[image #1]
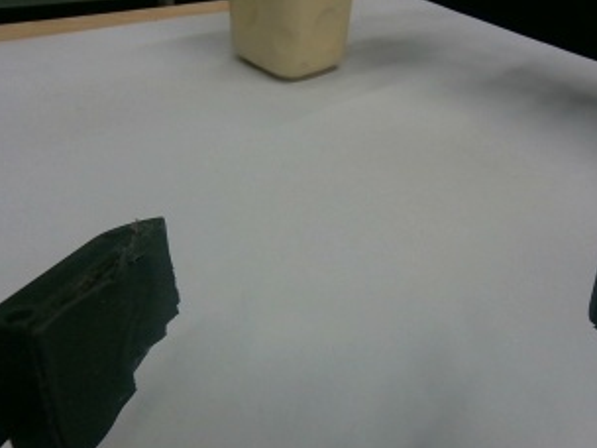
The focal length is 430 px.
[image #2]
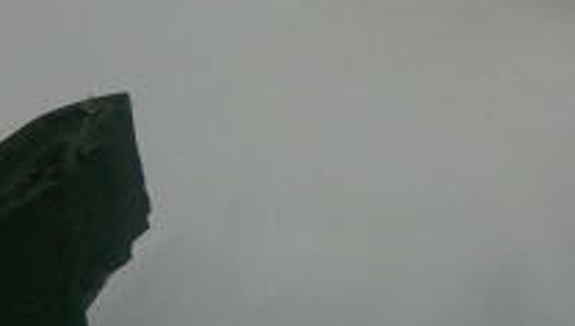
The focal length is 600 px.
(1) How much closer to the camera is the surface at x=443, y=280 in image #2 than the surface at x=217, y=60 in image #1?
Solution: 8.0 in.
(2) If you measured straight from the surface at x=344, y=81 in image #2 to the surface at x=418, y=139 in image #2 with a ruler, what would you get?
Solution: Approximately 1.6 in.
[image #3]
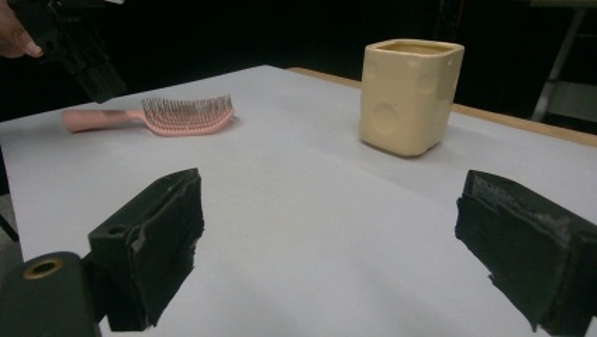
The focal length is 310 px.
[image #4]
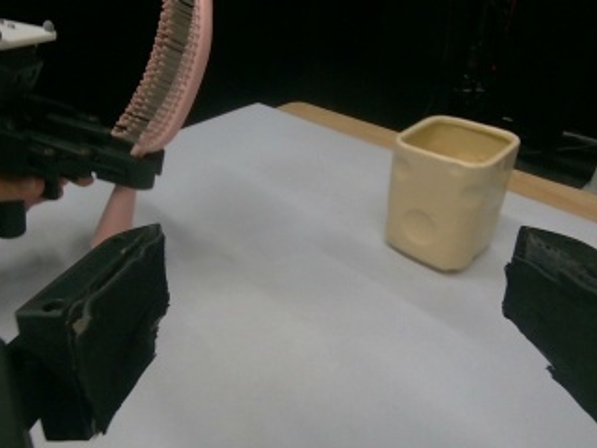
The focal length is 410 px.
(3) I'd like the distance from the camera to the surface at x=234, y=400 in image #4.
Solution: Approximately 10.5 in.
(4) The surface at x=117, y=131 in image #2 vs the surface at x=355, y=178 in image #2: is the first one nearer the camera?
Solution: Yes.
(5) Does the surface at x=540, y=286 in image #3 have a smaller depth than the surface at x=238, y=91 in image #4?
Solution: Yes.
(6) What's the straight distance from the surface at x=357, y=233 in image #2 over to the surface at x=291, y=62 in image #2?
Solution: Approximately 3.4 in.
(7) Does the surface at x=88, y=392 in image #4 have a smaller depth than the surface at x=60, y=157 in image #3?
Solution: Yes.
